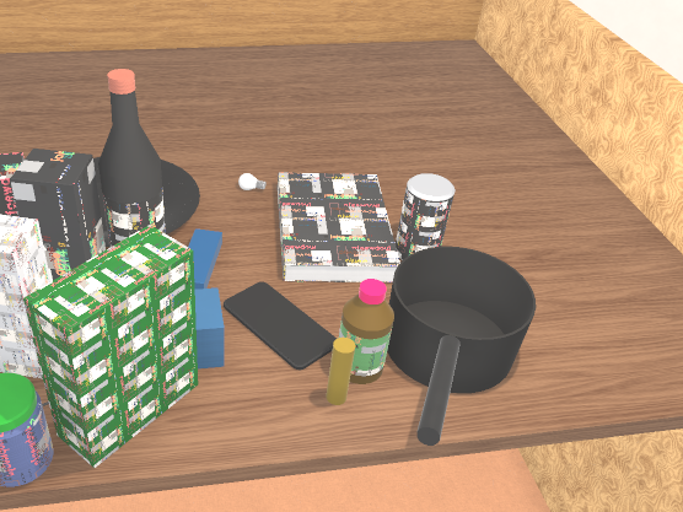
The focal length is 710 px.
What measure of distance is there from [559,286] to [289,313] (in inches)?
15.70

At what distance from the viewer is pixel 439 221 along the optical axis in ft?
3.306

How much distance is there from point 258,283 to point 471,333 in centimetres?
29.2

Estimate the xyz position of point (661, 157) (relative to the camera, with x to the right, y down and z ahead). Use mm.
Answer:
(499, -153, 1179)

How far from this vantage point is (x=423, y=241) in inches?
40.32

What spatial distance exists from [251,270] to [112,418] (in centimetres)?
34.7

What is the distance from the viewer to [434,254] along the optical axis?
0.941 metres

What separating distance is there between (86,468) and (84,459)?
0.46 inches

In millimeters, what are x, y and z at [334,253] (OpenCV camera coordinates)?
(-10, -3, 1010)

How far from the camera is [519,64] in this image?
1577 mm

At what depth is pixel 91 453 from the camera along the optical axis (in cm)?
70.9

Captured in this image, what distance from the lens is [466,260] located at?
0.950m

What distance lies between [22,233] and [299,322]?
14.37 inches

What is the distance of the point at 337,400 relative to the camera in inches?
32.63

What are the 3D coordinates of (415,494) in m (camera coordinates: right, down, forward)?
(0.161, 0.521, 1.559)

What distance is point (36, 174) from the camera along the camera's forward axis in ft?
2.603

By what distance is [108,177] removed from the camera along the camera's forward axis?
83.2 centimetres
